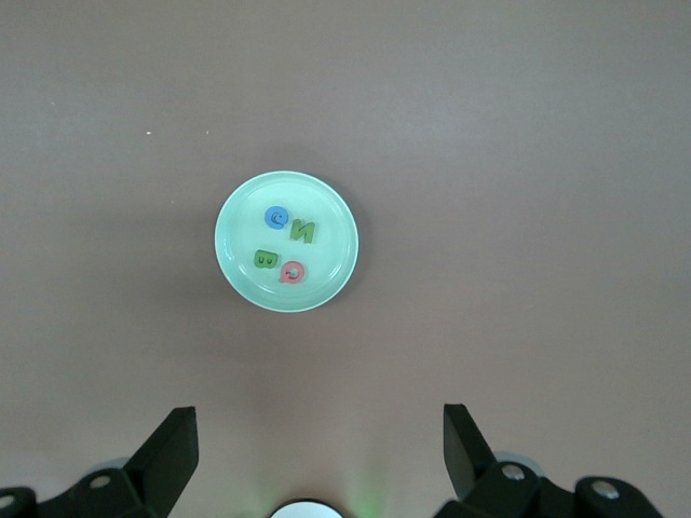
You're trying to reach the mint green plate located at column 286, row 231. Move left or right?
The mint green plate located at column 286, row 231? left.
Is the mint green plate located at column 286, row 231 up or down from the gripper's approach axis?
It's up in the gripper's frame.
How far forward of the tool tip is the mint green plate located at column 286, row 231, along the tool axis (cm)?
I'd say 43.9 centimeters.
